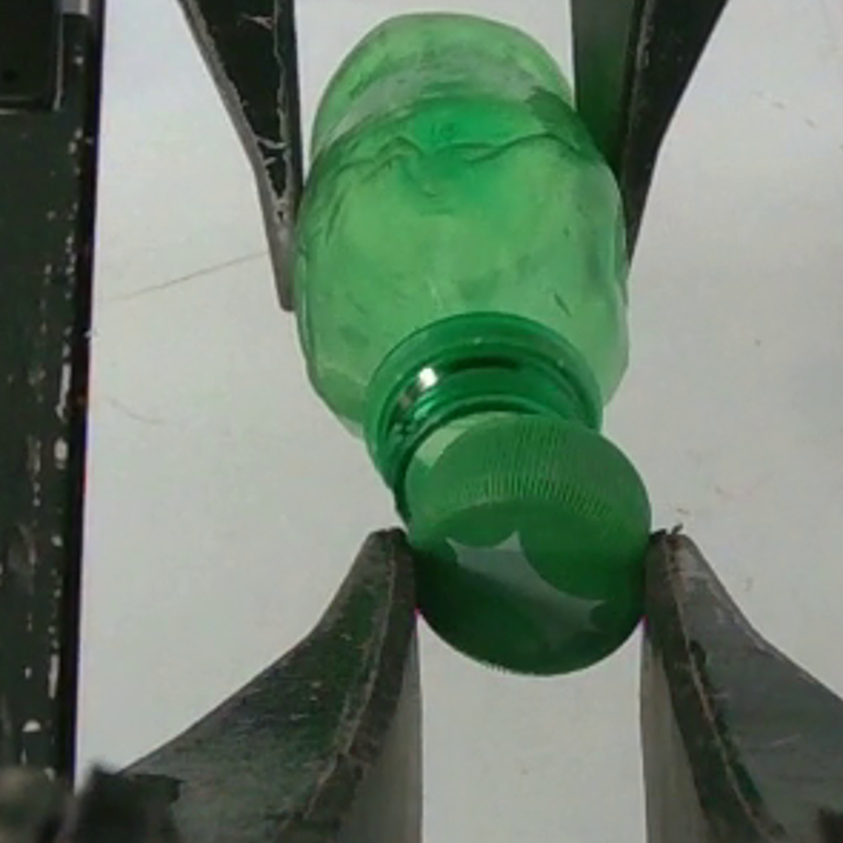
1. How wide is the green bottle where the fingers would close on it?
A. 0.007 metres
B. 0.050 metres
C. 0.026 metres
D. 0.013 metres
B
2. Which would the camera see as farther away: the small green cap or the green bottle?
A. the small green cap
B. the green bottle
B
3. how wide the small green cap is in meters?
0.026 metres
